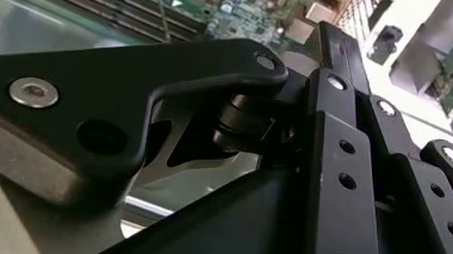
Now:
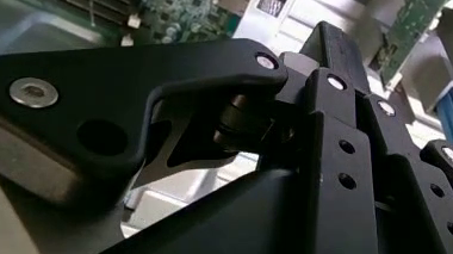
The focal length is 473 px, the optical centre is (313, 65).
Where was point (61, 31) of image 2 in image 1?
hidden
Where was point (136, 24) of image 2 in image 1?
hidden
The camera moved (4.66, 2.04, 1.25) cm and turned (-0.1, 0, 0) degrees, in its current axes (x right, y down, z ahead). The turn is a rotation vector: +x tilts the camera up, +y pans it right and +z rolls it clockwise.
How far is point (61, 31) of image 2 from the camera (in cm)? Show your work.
In image 1: hidden, so can't triangulate
Estimated depth ≈ 35.6 cm
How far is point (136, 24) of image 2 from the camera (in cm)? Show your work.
In image 1: hidden, so can't triangulate
Estimated depth ≈ 34.8 cm
